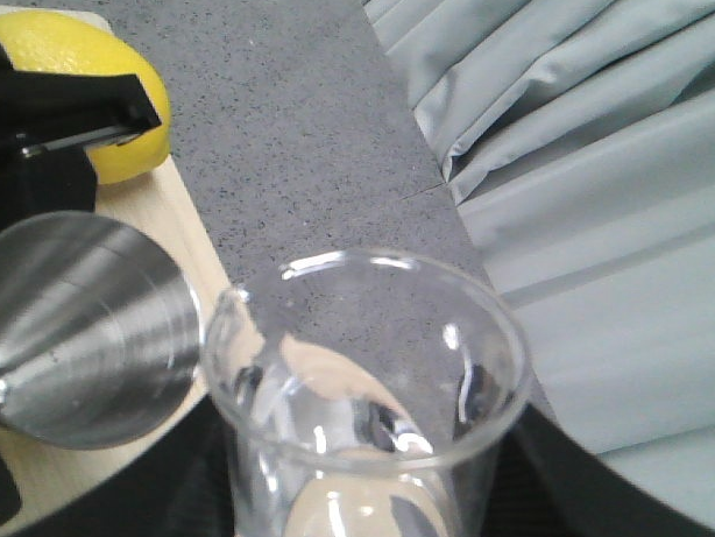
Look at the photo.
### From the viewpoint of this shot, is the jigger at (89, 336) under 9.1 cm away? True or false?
false

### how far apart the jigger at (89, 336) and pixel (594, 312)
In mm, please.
538 mm or so.

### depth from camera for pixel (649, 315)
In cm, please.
About 54.6 cm.

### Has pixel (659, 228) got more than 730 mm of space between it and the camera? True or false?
false

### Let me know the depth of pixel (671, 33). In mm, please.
Its depth is about 442 mm.

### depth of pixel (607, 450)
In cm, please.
Maybe 59.1 cm.

